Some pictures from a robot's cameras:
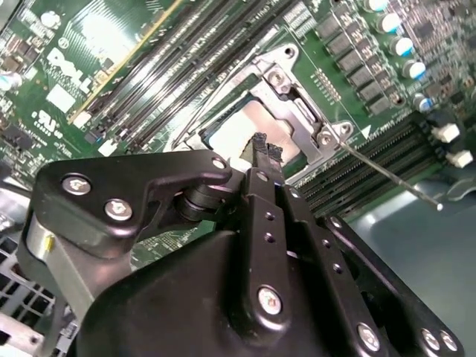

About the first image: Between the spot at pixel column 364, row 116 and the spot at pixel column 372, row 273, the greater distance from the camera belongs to the spot at pixel column 364, row 116.
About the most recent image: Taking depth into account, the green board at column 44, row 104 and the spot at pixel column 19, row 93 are 0.6 in apart.
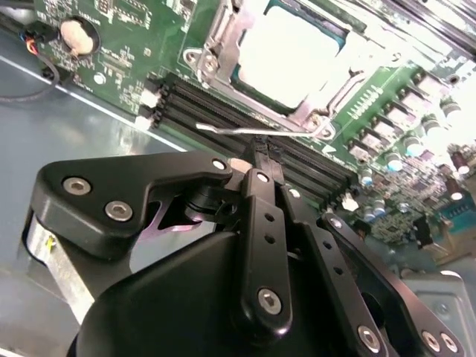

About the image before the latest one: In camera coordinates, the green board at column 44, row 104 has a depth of 6.8 in.
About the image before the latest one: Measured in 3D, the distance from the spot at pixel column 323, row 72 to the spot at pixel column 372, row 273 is 4.2 in.
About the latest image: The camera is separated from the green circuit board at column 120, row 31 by 6.7 in.
